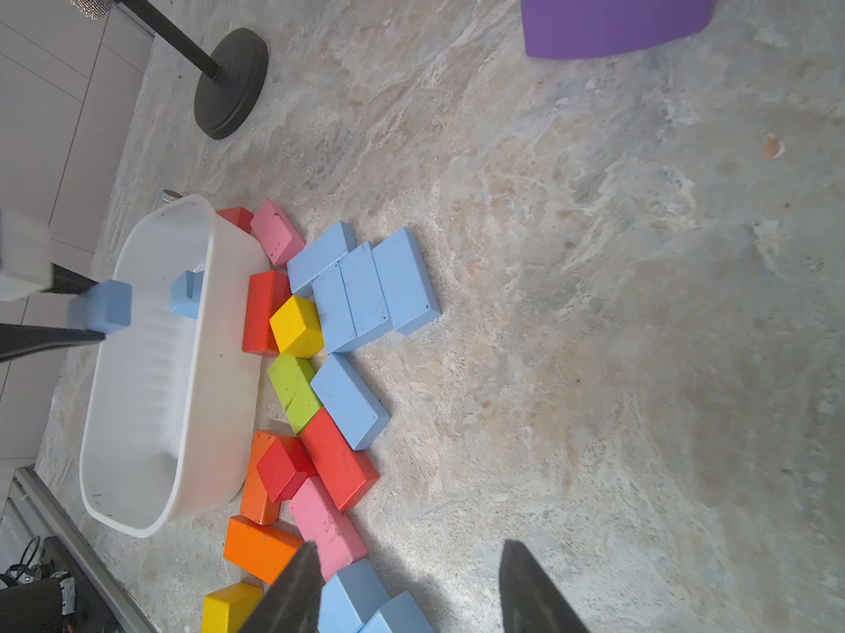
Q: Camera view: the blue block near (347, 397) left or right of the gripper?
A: left
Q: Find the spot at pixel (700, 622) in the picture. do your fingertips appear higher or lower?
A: higher
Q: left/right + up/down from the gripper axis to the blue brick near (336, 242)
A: 5.9 cm to the left, 2.9 cm up
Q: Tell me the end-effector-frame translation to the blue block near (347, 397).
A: 4.5 cm to the left, 5.3 cm down, 14.8 cm forward
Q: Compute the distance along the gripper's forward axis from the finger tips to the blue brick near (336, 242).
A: 22.3 cm
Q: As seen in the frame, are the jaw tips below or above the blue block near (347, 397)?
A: below
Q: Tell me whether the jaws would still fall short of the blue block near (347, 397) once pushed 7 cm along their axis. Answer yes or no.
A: yes
